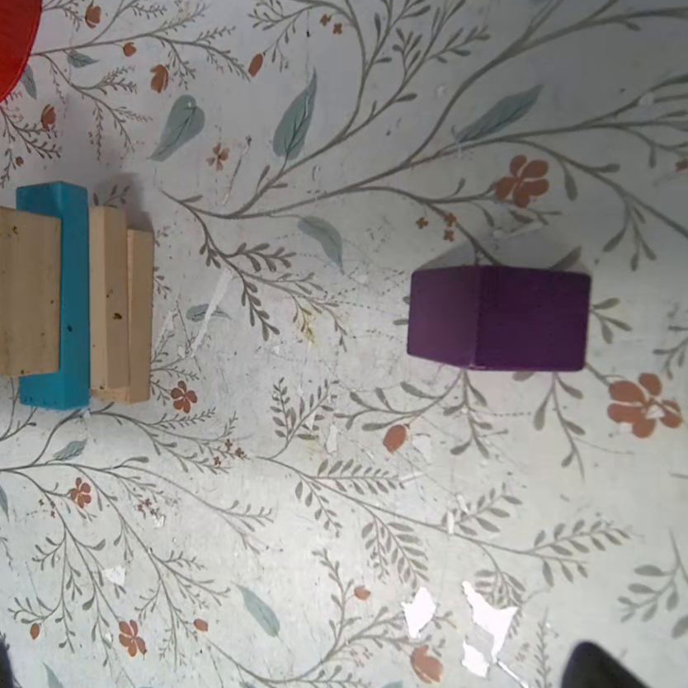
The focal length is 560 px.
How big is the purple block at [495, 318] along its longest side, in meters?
0.06 meters
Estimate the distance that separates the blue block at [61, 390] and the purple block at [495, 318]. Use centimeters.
17 centimeters
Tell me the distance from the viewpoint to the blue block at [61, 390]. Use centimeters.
24 centimeters
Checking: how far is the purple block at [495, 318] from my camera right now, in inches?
7 inches
